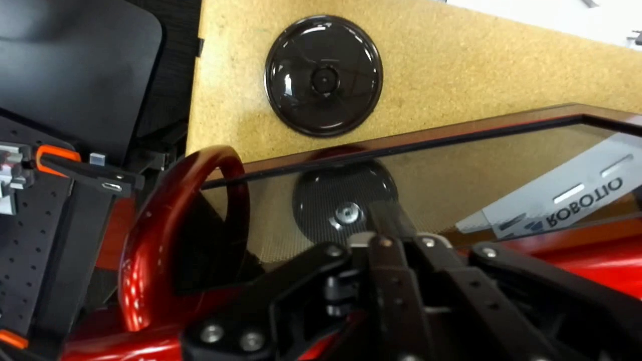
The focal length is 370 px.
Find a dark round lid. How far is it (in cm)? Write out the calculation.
Location: (324, 71)
Endpoints: (265, 75), (382, 75)
Size in pixels = 382 − 265 = 117 px
Physical size ≈ 12.2 cm
Depth = focal length × physical size / size in pixels = 370 × 12.2 / 117 = 38.6 cm
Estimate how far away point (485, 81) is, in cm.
39.9
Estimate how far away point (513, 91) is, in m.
0.403
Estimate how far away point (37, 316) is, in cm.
47.2
